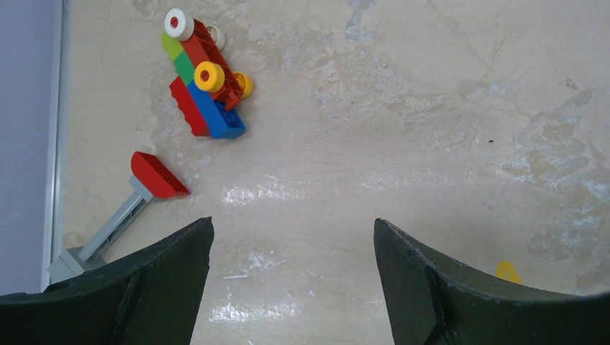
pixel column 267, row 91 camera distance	13.5in.
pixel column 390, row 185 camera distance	12.6in.
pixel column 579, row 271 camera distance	11.5in.
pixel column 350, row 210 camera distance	12.6in.
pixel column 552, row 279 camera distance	11.6in.
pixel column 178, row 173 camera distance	13.6in.
